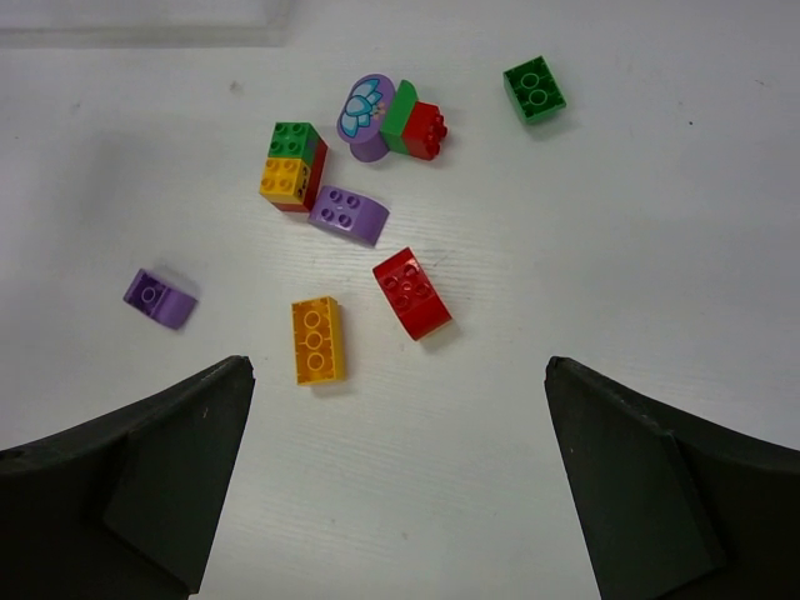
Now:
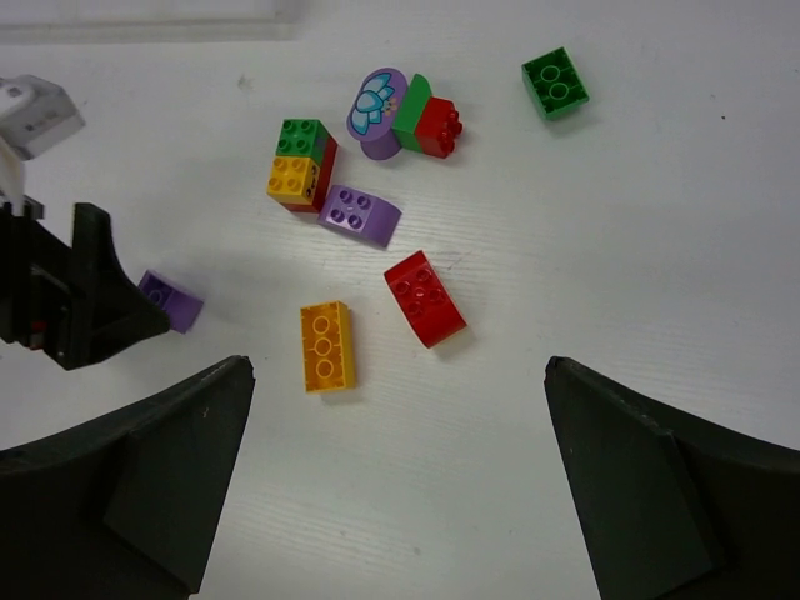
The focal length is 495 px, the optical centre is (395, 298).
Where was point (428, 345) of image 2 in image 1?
[415, 338]
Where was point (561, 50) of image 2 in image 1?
[540, 59]
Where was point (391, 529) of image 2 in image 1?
[380, 515]
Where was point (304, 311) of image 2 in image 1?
[295, 307]
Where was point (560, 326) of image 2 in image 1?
[540, 319]
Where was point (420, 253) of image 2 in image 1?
[407, 250]
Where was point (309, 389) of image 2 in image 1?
[300, 381]
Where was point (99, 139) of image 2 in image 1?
[92, 141]
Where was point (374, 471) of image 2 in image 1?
[363, 460]
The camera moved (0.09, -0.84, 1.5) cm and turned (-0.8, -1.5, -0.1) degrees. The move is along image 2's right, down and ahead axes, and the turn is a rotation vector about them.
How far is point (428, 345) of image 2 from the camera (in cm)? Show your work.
Match in image 1: (415, 338)
Lens distortion: small
With the camera's turn undone = (415, 338) rotated by (0.8, 1.5, 0.1) degrees = (428, 331)
Shift in y = 331 − 345 = -14 px
Pixels from centre = 331 − 298 = 33 px
Depth = (focal length × move down − pixels from centre × move ahead) / shift = (495 × (-0.84) − 33 × 1.5) / (-14) = (-415.8 − 49.5) / (-14) = -465.3 / (-14) = 33.2 cm
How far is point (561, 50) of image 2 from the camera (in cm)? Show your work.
Match in image 1: (540, 59)
Lens distortion: small
With the camera's turn undone = (540, 59) rotated by (0.8, 1.5, 0.1) degrees = (556, 49)
Shift in x = 556 − 561 = -5 px, too small to triangulate
Estimated depth ≈ 35.2 cm
